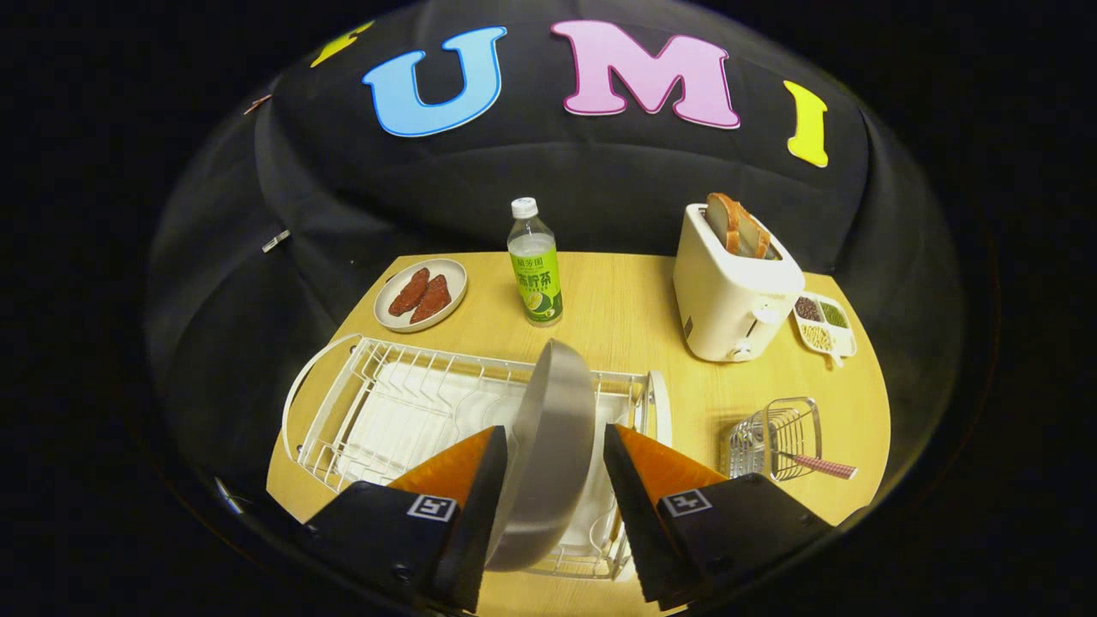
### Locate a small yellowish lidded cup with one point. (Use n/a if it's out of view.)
n/a

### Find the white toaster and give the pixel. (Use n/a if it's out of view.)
(x=733, y=291)

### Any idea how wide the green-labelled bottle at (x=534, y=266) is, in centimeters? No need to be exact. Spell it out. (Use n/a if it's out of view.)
Six centimetres

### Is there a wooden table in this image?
Yep

